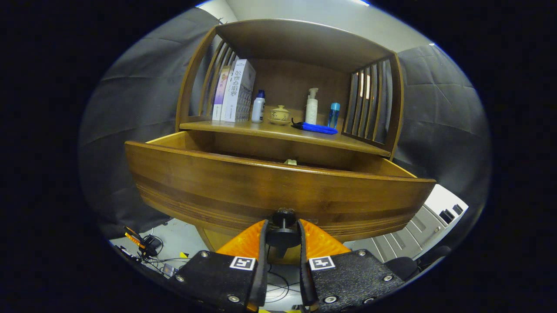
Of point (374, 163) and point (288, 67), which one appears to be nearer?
point (374, 163)

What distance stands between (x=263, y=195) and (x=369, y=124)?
0.441 metres

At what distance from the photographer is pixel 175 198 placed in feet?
0.510

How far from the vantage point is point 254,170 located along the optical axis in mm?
139

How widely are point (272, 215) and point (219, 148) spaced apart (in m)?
0.367

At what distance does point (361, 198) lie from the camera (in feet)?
0.485

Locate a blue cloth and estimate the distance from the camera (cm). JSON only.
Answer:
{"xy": [317, 128], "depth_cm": 44.7}

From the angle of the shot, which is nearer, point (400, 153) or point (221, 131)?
point (221, 131)

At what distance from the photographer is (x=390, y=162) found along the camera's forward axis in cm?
26.7

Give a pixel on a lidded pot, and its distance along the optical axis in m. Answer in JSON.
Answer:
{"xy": [280, 114], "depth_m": 0.470}

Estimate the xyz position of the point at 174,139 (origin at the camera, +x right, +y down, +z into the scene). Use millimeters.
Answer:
(-228, -54, 234)

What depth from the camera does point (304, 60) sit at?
1.536ft

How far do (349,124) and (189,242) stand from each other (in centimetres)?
86.9

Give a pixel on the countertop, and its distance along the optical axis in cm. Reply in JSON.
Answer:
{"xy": [261, 129], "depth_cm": 30.7}

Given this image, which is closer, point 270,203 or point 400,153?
point 270,203

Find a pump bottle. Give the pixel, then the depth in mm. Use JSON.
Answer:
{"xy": [310, 107], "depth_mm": 496}

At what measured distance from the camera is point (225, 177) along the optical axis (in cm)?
14.2

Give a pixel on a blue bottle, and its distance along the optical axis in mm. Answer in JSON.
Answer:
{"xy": [334, 114], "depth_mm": 496}

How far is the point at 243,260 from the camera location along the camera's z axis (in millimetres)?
62

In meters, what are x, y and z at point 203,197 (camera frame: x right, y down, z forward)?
(-0.097, 0.050, 0.152)

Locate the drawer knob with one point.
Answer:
(283, 226)

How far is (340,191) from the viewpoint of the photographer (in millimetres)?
145

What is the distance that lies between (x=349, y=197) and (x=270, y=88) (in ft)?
1.918
